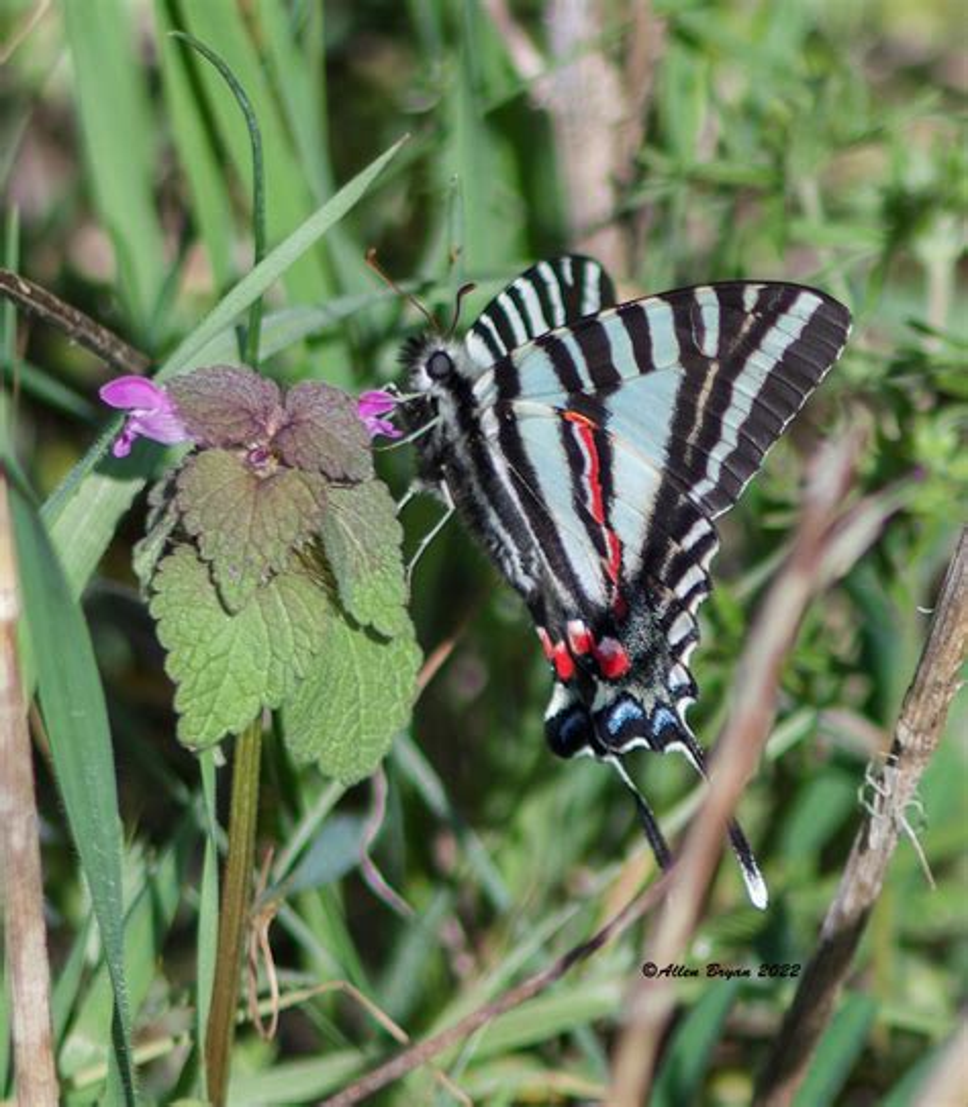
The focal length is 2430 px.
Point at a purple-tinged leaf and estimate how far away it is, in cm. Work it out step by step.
Pixel: (248, 517)
Edge pixels: (203, 450), (280, 568)
Size in the image = sqrt((280 - 203)^2 + (568 - 450)^2) = 141 px
Actual size: about 1.1 cm
Distance from the camera = focal length * actual size / size in the image = 2430 * 1.1 / 141 = 19.0 cm
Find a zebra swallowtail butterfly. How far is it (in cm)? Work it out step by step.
Pixel: (617, 476)
Edge pixels: (605, 274), (660, 862)
Size in the image = sqrt((660 - 605)^2 + (862 - 274)^2) = 591 px
Actual size: about 5.6 cm
Distance from the camera = focal length * actual size / size in the image = 2430 * 5.6 / 591 = 23.0 cm
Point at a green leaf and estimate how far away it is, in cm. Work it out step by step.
Pixel: (121, 483)
Edge pixels: (60, 552), (403, 139)
Size in the image = sqrt((403 - 60)^2 + (552 - 139)^2) = 537 px
Actual size: about 4.7 cm
Distance from the camera = focal length * actual size / size in the image = 2430 * 4.7 / 537 = 21.3 cm
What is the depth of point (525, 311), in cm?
22.9
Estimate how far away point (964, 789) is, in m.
0.268
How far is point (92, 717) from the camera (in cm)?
18.4
